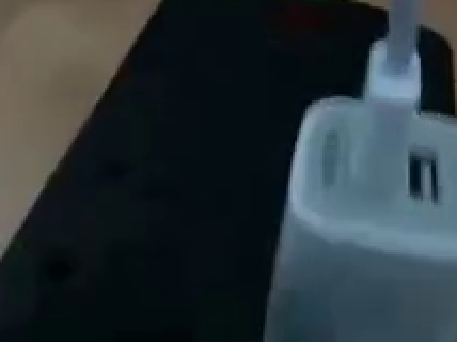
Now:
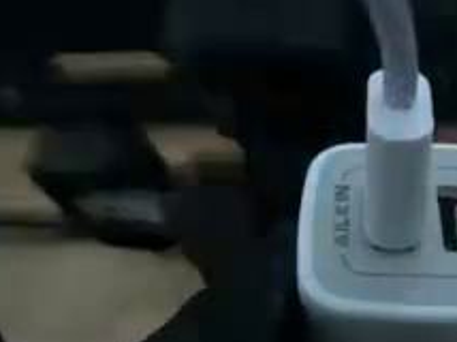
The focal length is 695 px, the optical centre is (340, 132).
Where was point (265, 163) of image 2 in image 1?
moved
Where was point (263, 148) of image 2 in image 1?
moved
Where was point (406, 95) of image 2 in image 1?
moved
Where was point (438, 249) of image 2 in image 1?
moved
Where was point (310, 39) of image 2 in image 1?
moved
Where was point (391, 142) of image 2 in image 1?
moved
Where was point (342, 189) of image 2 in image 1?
moved
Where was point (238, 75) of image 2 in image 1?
moved
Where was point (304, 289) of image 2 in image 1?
on the gripper
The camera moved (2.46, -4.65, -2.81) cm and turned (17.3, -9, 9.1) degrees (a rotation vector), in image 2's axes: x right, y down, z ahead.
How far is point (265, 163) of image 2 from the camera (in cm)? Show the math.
Same point in image 1: it moved, so can't triangulate
Estimated depth ~ 16.4 cm
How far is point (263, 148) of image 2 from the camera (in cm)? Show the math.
Same point in image 1: it moved, so can't triangulate
Estimated depth ~ 16.3 cm
